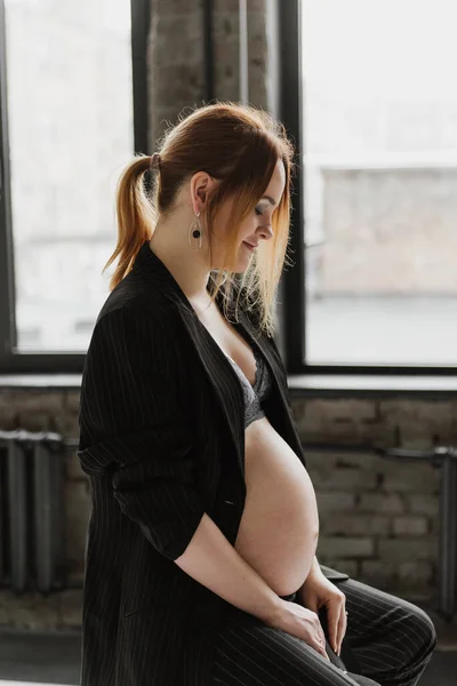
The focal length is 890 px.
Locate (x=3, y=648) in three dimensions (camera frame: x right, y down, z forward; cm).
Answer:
(-76, 104, 301)

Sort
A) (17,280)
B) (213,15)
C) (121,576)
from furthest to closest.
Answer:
1. (17,280)
2. (213,15)
3. (121,576)

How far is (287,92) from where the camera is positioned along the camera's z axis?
321cm

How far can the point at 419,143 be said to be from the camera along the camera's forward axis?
10.4 ft

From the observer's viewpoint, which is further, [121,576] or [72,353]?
[72,353]

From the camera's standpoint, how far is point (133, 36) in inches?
125

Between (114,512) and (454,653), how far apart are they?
1852 millimetres

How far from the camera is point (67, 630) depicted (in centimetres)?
316

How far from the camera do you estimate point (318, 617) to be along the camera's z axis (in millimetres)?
1549

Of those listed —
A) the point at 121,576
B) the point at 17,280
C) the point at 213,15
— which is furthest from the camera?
the point at 17,280

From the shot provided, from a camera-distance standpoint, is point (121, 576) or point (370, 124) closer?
point (121, 576)

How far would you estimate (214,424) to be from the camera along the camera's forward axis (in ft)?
4.61

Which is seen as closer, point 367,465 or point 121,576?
point 121,576

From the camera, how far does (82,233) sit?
11.1 feet

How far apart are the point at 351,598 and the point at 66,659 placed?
4.97 feet

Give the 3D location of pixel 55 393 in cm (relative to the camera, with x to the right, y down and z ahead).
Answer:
(-62, 18, 320)

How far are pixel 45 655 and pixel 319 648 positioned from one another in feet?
5.80

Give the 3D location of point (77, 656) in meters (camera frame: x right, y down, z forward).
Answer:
(-0.50, 1.04, 2.94)

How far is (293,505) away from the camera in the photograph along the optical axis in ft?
5.09

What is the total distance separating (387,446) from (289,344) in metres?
0.53

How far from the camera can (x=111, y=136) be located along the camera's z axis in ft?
10.9

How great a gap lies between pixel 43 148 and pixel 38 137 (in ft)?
0.15

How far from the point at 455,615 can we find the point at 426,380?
802 mm
